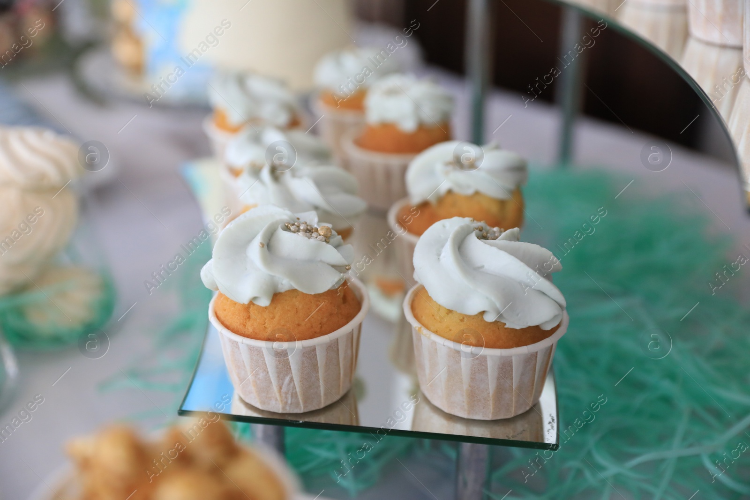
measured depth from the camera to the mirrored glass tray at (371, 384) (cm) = 39.8
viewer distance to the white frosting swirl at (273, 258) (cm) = 37.1
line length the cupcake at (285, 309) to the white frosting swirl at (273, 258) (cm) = 2.0
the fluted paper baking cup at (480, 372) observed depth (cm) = 36.1
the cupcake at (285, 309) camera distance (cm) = 36.9
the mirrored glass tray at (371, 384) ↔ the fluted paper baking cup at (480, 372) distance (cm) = 5.6
